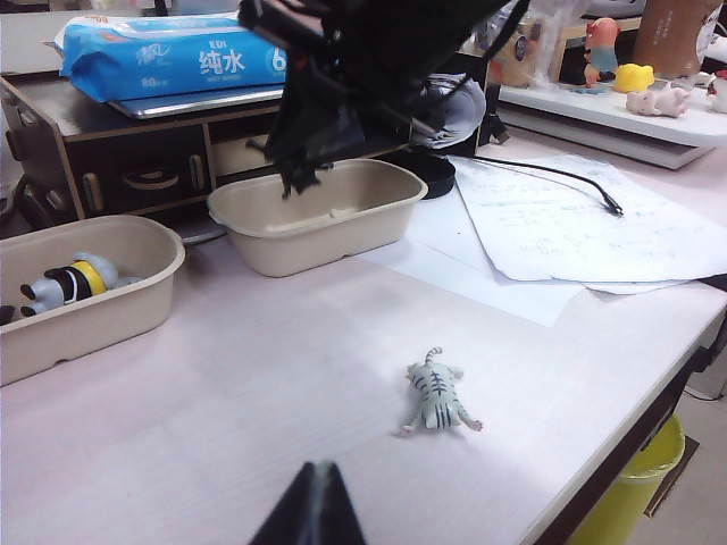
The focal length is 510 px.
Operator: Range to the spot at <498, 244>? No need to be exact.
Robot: Approximately 48 cm.
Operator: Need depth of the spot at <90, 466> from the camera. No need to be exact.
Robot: Approximately 26 cm.
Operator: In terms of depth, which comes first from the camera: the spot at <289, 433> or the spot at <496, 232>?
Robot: The spot at <289, 433>.
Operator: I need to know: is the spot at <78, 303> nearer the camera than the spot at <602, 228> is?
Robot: Yes.
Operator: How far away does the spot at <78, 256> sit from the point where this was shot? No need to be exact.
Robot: Approximately 35 cm.
